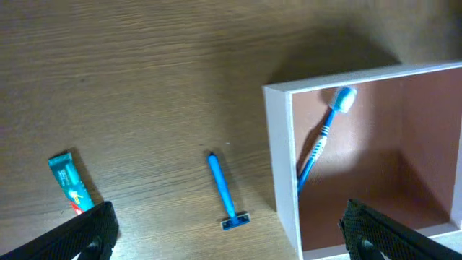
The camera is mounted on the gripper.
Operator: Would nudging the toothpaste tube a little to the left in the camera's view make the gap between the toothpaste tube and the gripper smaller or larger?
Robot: Larger
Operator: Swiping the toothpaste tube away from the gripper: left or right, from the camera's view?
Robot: Left
